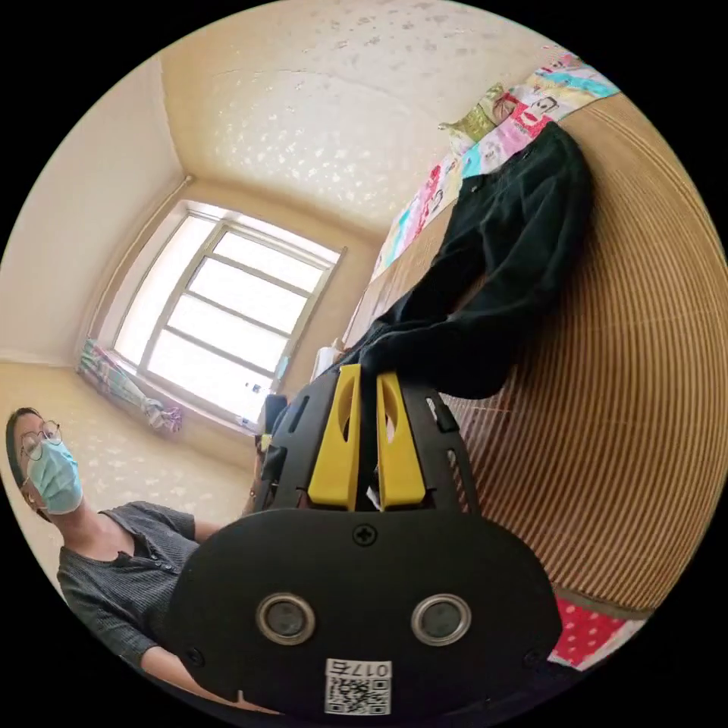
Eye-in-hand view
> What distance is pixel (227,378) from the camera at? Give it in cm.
172.8 cm
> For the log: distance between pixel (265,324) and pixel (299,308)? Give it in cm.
37.7 cm
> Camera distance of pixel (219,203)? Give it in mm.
1517 mm
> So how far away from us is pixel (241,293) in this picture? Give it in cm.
182.1 cm
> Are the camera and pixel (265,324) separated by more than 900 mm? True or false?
true
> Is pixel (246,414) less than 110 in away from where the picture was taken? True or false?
true
